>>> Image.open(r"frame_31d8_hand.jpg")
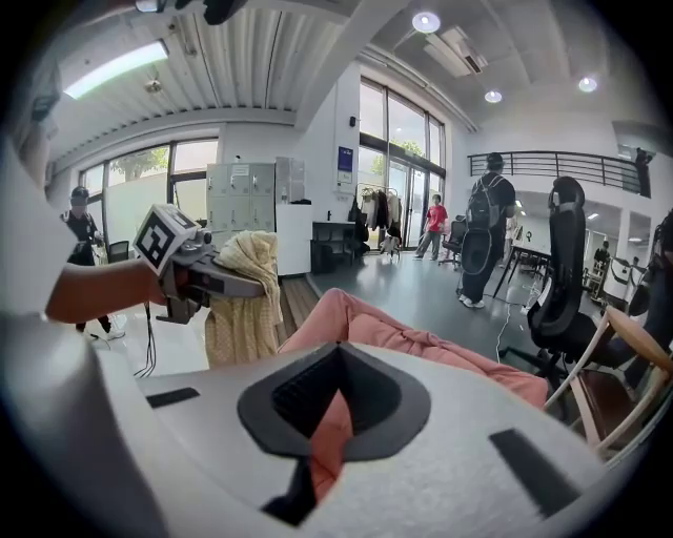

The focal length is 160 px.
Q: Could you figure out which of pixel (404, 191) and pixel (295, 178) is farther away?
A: pixel (404, 191)
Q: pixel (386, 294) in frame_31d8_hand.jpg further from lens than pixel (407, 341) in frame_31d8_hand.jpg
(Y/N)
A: Y
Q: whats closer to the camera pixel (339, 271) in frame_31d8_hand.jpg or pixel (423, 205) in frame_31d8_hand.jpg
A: pixel (339, 271) in frame_31d8_hand.jpg
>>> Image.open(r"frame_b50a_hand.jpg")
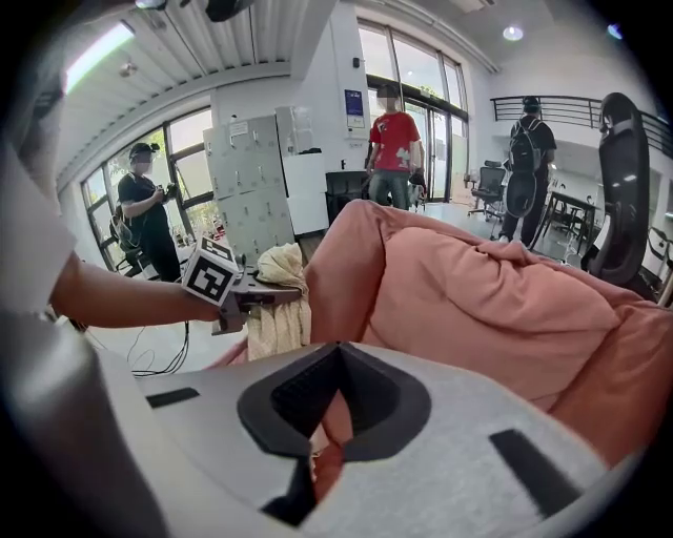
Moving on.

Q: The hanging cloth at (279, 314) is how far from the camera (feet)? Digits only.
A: 0.9
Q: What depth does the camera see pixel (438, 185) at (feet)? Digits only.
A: 11.5
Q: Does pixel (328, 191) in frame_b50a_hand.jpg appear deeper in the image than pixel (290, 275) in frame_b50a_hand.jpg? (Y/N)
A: Y
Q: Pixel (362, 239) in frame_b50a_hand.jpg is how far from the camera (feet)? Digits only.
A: 1.0
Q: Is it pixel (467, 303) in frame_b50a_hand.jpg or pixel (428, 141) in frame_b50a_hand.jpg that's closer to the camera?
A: pixel (467, 303) in frame_b50a_hand.jpg
